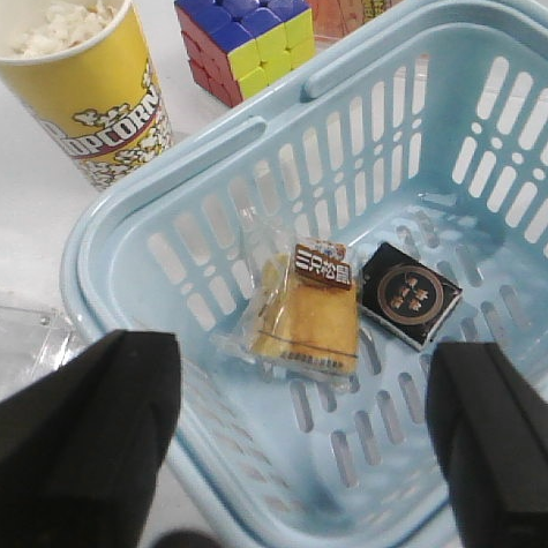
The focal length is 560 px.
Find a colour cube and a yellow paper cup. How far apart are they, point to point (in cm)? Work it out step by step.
Colour cube: at (244, 39), depth ≈ 47.8 cm
Yellow paper cup: at (92, 92), depth ≈ 40.0 cm
Difference across the image ≈ 11.7 cm
Depth difference = 47.8 - 40.0 = 7.8 cm
Distance = √(difference across the image² + depth difference²) = √(11.7² + 7.8²) = 14.1 cm
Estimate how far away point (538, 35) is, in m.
0.336
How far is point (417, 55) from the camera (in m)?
0.367
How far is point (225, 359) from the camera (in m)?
0.434
